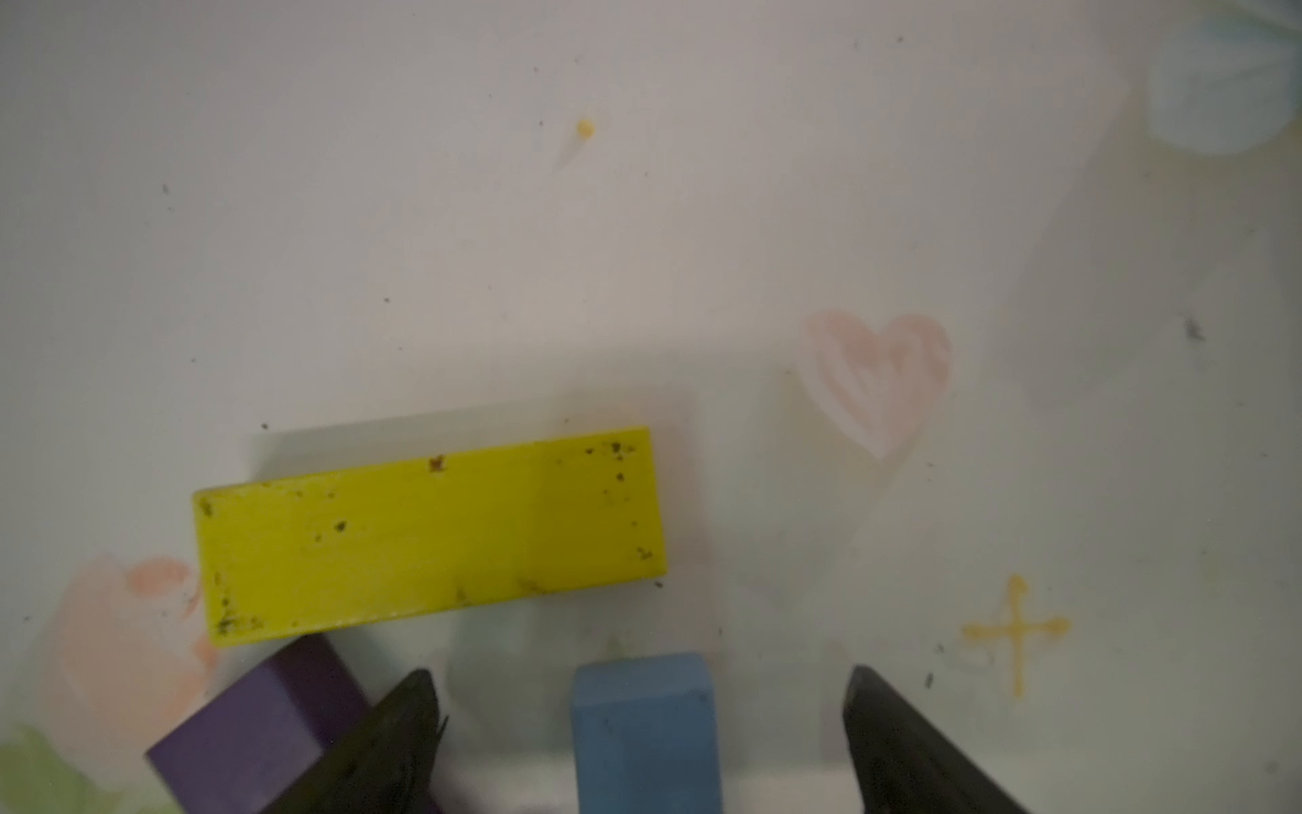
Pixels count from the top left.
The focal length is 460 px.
how long the yellow block at (368,544) is? Answer in a sentence.
=> The real-world length of the yellow block at (368,544) comes to approximately 8.7 centimetres.
At what distance from the camera does the yellow block at (368,544) appear? Answer in a sentence.
=> In this image, the depth of the yellow block at (368,544) is roughly 8.7 centimetres.
Range to the purple block at (251,741)? Answer in a sentence.
=> The purple block at (251,741) lies at roughly 8.7 centimetres from the camera.
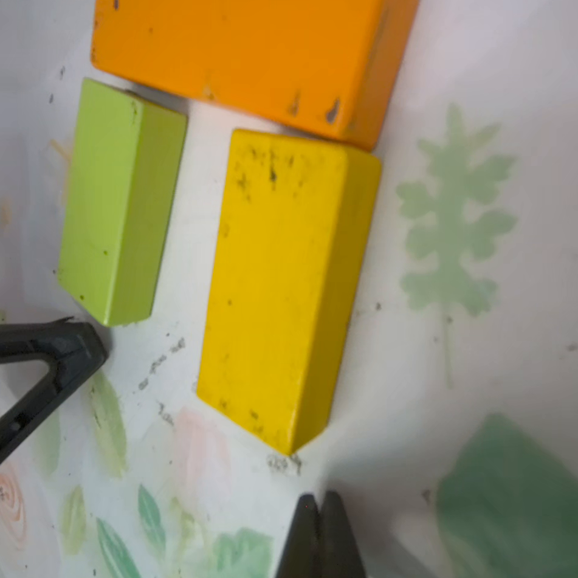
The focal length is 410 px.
how long the green block at (127,145) is? Answer in a sentence.
=> The real-world length of the green block at (127,145) comes to approximately 5.8 centimetres.
At what distance from the camera does the green block at (127,145) appear? Answer in a sentence.
=> In this image, the depth of the green block at (127,145) is roughly 10.5 centimetres.
Range to the separate yellow block at (301,186)? Answer in a sentence.
=> The separate yellow block at (301,186) lies at roughly 7.7 centimetres from the camera.
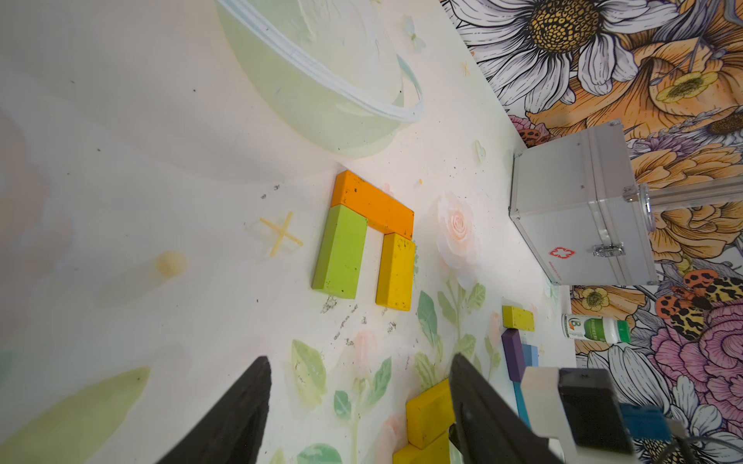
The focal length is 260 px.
how long the bright yellow block at (398,248) is? Answer in a sentence.
=> The real-world length of the bright yellow block at (398,248) comes to approximately 5.9 centimetres.
At what distance from the camera does the green block at (341,248) appear? Answer in a sentence.
=> In this image, the depth of the green block at (341,248) is roughly 19.0 centimetres.
Range to the purple block at (512,339)? Answer in a sentence.
=> The purple block at (512,339) lies at roughly 36.5 centimetres from the camera.
